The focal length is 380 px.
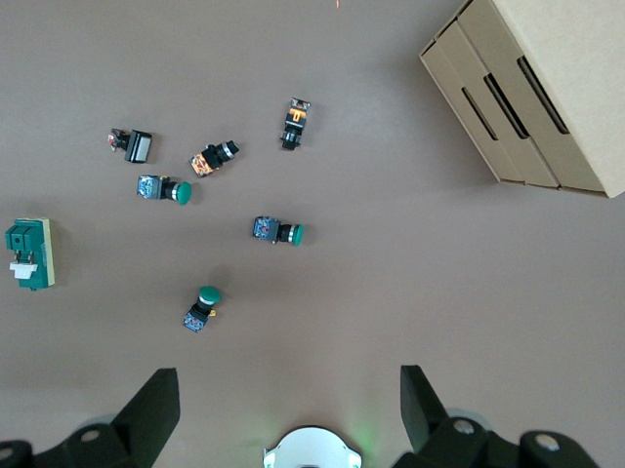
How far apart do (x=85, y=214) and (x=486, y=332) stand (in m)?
0.737

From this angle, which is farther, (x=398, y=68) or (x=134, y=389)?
(x=134, y=389)

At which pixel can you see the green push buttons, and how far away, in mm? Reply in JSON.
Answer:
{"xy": [278, 231], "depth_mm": 624}

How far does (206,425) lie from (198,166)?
0.498m

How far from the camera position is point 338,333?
0.682 metres

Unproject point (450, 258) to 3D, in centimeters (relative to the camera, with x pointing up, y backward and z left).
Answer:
(-4.0, -64.8, -23.3)

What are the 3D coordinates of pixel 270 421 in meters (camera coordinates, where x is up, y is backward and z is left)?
(-0.359, -0.723, 0.086)

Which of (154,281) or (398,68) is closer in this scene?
(398,68)

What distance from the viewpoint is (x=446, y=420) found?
4.36 inches

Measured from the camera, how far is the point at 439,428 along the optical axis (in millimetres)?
107

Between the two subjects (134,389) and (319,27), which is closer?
(319,27)

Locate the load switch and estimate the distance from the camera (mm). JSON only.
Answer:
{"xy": [29, 255], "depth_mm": 629}

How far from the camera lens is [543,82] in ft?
1.159

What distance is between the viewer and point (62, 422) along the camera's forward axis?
73.8 cm

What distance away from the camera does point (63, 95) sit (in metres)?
0.611

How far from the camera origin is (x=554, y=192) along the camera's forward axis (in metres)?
0.619

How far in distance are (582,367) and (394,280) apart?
15.18 inches

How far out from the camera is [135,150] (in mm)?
595

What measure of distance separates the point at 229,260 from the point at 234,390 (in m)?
0.255
